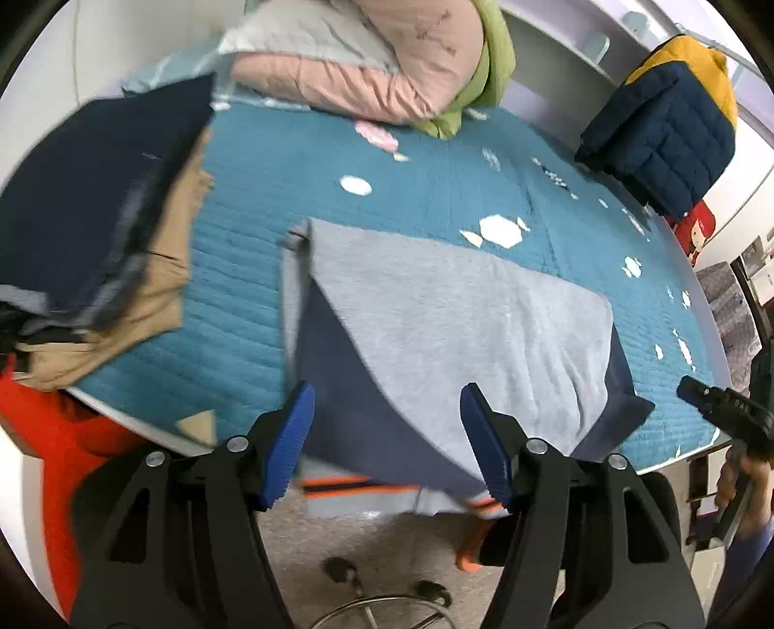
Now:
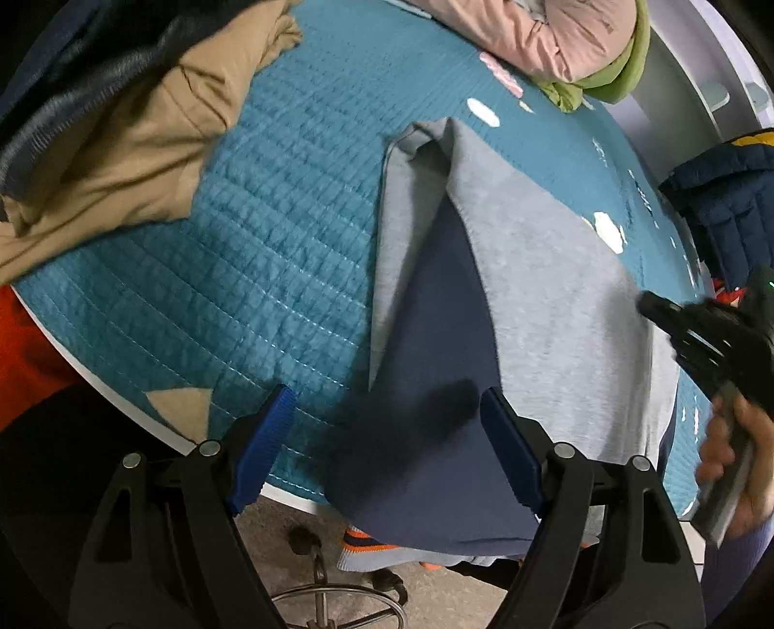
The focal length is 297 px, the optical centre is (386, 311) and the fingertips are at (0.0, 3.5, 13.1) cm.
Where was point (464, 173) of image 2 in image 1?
[317, 256]
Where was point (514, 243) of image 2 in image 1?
[360, 286]
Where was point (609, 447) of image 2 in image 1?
[514, 401]
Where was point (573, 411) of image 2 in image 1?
[452, 379]
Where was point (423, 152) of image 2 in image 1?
[303, 246]
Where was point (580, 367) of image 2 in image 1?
[447, 346]
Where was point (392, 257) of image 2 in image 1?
[290, 320]
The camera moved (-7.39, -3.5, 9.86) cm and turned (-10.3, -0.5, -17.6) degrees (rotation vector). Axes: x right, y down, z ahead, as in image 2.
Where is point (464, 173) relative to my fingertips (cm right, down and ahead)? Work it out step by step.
Same point in image 1: (317, 256)
Lens distortion: too large to triangulate
Depth by eye ≈ 14.6 cm
Right of the camera ≈ 4.3 cm
Down from the camera ≈ -7.5 cm
Offset = (right, down, depth) − fingertips = (4.3, -7.5, 14.6) − (0.0, 3.5, 13.1) = (4.3, -11.0, 1.5) cm
If I closed now, would that point be between the fingertips? no
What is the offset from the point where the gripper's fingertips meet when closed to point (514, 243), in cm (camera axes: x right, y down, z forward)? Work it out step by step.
Same point in image 1: (360, 286)
Lens distortion: too large to triangulate
Depth by eye ≈ 16.0 cm
Right of the camera ≈ 7.5 cm
Down from the camera ≈ -4.0 cm
Offset = (right, down, depth) − fingertips = (7.5, -4.0, 16.0) − (0.0, 3.5, 13.1) = (7.5, -7.5, 2.9) cm
If I closed now, would that point be between the fingertips? no
